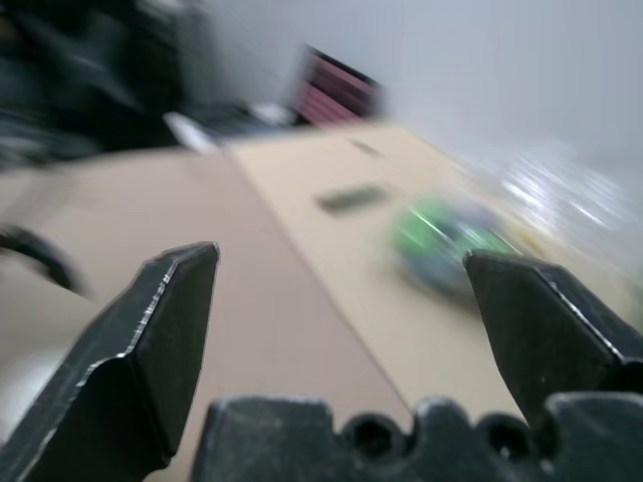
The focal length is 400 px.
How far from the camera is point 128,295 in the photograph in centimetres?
6.9

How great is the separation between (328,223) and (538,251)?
272 mm

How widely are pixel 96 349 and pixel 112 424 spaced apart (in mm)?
11

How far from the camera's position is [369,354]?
0.405 m

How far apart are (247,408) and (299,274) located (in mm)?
439

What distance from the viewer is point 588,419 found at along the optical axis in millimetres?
53

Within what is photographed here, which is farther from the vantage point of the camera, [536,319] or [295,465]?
[536,319]

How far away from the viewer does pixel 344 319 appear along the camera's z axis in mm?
440

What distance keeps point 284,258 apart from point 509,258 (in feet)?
1.424

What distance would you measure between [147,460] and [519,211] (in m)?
0.663

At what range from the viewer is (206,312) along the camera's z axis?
0.295 ft

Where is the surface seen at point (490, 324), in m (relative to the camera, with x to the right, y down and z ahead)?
(0.040, 0.020, 0.091)

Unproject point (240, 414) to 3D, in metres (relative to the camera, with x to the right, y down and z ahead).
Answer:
(-0.010, 0.023, 0.052)

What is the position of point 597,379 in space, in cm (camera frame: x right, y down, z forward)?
(4.3, 2.1, 6.0)

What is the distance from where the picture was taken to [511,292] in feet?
0.268

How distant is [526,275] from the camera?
7.7 cm

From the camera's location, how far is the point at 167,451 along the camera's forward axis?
6.7 centimetres

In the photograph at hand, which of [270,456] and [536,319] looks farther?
[536,319]

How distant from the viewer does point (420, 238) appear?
18.57 inches

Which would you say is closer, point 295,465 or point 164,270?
point 295,465
